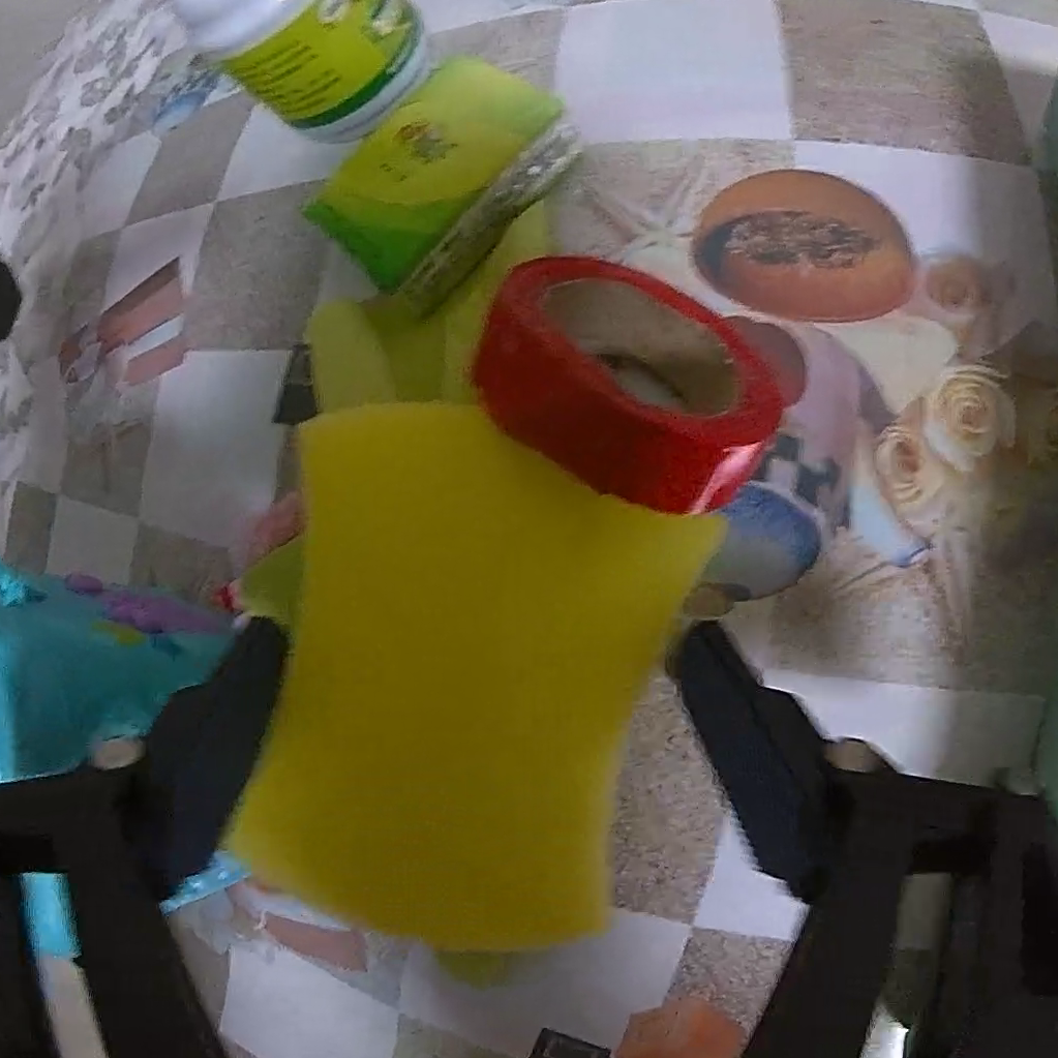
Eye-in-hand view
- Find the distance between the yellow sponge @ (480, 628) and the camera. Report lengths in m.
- 0.095 m
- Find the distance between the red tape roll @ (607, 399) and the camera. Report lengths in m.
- 0.092 m
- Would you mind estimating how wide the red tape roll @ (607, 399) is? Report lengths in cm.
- 5.0 cm
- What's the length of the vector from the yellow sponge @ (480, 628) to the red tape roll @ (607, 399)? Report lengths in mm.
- 39 mm
